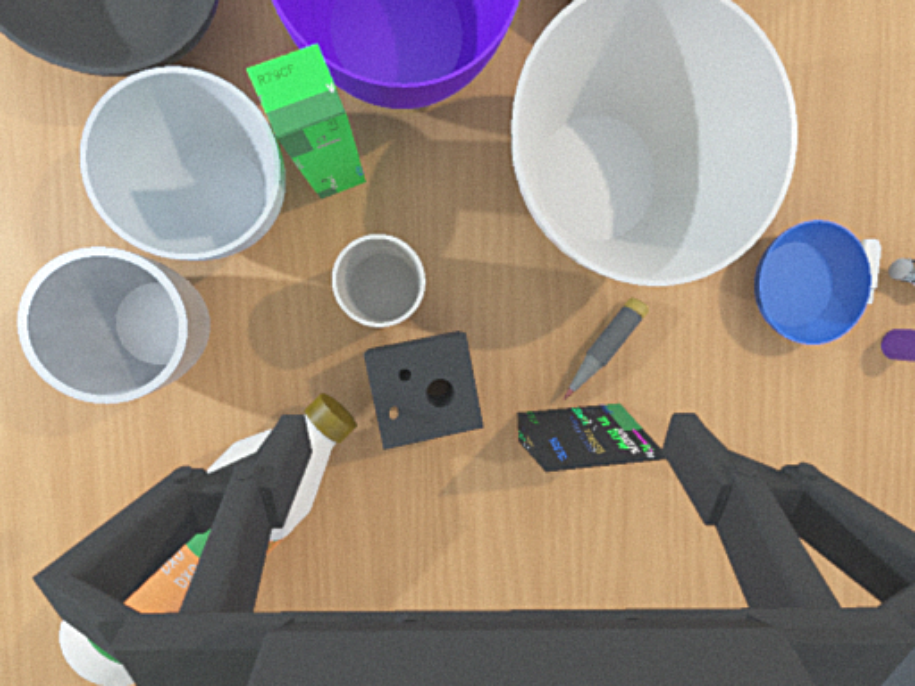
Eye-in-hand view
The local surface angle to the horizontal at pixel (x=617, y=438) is 71 deg.
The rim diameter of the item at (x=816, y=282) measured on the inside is 8.5 cm.
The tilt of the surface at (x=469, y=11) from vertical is 36 deg.
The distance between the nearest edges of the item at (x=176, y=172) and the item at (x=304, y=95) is 0.6 cm.
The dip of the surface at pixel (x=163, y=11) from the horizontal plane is 0 deg.
